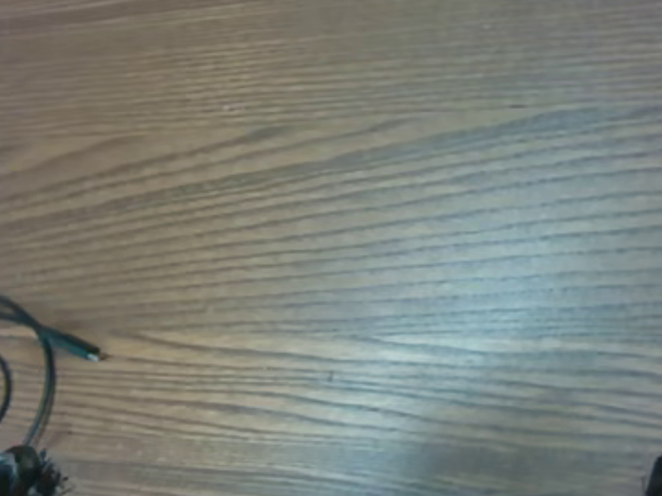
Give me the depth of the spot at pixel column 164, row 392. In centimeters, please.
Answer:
33.6
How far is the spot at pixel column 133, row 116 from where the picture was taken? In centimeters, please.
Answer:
37.7
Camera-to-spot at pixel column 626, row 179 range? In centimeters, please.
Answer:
29.3
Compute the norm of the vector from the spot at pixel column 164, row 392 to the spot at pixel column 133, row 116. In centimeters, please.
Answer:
17.0
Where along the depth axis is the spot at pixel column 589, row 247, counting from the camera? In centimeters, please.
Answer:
29.1
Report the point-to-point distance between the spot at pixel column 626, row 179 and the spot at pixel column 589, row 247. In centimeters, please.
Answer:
3.9
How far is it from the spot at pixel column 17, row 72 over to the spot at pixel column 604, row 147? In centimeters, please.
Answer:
37.0
